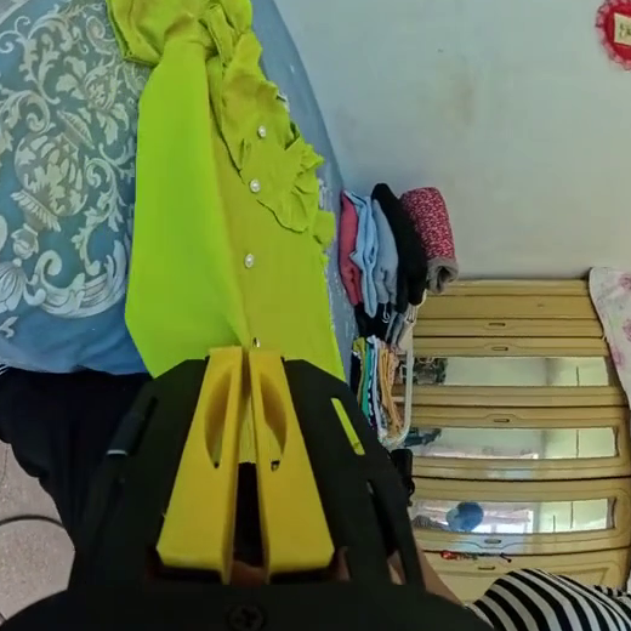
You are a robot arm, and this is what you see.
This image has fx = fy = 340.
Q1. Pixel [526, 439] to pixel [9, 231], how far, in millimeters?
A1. 2323 mm

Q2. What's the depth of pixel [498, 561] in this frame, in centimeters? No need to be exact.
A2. 151 cm

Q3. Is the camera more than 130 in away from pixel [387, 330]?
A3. no

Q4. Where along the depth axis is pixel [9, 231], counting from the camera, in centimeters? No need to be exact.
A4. 18 cm

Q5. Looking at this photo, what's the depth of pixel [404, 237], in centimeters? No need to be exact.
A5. 131 cm

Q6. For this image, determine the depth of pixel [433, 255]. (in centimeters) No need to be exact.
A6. 126 cm

